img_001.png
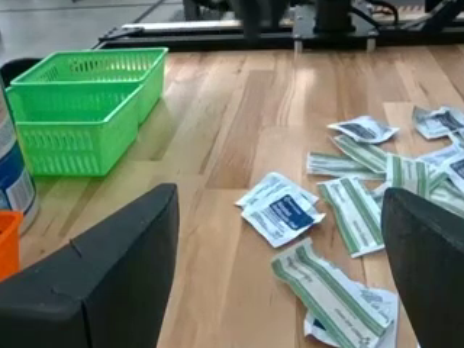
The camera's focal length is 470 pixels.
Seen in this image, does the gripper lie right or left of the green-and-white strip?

left

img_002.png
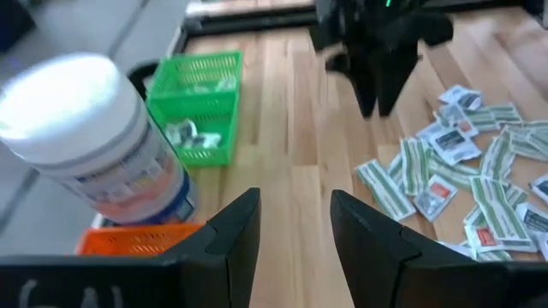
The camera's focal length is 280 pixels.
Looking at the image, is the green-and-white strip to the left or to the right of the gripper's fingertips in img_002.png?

right

